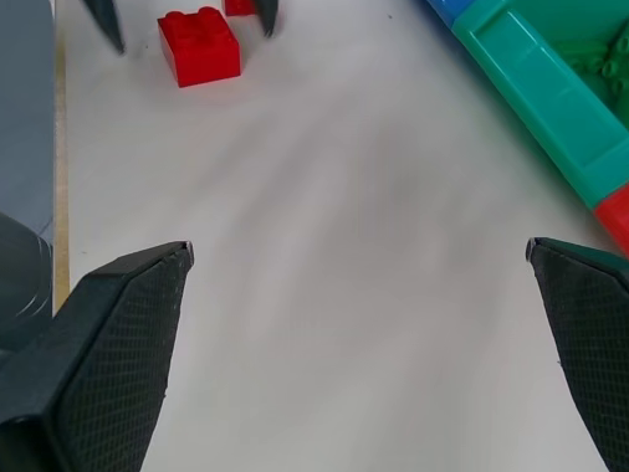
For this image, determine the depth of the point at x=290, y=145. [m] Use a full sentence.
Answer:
Seen from the camera, the point at x=290, y=145 lies at a depth of 0.230 metres.
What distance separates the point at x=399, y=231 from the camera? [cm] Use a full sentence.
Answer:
From where the picture was taken, the point at x=399, y=231 is about 20.6 centimetres away.
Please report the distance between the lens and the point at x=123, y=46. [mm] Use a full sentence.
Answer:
The z-distance from the camera to the point at x=123, y=46 is 236 millimetres.
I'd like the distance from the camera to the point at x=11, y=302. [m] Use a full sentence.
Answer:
The point at x=11, y=302 is at a depth of 0.401 metres.
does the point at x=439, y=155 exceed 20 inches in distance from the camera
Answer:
nope
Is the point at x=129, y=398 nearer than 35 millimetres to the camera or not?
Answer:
nope
